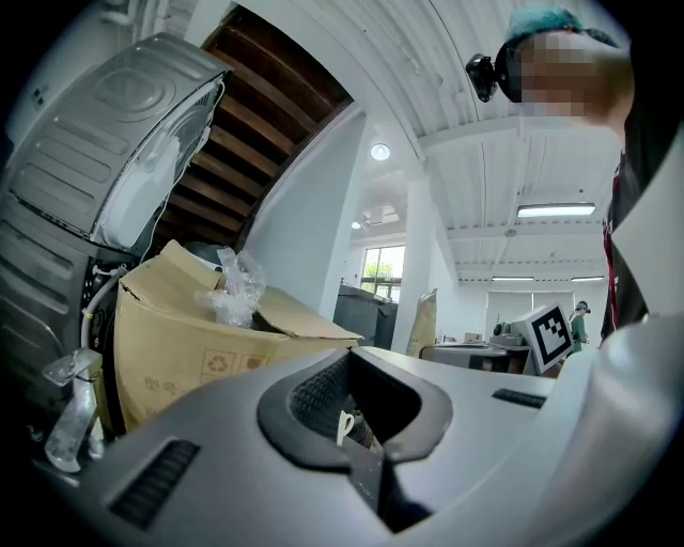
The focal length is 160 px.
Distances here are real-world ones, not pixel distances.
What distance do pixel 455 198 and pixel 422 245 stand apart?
144.9 centimetres

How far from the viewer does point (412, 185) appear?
161.7cm

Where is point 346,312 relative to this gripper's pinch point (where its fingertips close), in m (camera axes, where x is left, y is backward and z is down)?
(-0.014, -0.869, 0.208)

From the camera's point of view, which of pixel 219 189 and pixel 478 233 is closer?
pixel 219 189

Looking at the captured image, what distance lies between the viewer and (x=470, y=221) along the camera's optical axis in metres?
2.38

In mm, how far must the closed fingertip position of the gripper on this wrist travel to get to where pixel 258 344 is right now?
221

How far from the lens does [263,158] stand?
1.27 m

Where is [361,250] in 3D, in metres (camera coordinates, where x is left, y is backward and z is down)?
(-0.451, -3.880, -0.486)

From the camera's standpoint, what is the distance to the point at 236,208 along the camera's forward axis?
152.1 cm

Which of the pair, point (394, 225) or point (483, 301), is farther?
point (483, 301)

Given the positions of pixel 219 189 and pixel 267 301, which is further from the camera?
pixel 219 189

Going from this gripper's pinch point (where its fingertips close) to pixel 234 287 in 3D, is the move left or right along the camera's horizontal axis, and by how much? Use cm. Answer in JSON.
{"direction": "left", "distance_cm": 26.5}

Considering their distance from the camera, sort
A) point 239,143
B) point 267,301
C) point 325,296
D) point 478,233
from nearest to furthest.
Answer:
point 267,301
point 325,296
point 239,143
point 478,233

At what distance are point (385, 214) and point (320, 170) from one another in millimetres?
2248

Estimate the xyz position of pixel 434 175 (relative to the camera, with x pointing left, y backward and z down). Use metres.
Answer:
(-1.116, -1.655, -1.162)

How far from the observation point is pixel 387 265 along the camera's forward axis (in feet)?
12.19

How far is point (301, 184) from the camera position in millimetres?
1297

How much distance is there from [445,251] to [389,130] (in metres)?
2.84

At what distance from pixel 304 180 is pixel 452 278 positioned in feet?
16.95

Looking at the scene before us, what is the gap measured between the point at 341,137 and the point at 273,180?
77.7 cm

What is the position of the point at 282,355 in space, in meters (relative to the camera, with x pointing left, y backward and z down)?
(0.117, -0.280, 0.164)

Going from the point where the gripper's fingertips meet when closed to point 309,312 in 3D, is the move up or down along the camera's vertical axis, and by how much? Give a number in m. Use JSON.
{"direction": "down", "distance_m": 0.097}

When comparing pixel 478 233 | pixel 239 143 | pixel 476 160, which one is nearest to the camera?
pixel 239 143

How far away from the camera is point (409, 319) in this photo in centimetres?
123.7

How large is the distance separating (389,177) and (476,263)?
3669mm

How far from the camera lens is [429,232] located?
4.444 feet

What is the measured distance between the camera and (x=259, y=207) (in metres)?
1.61
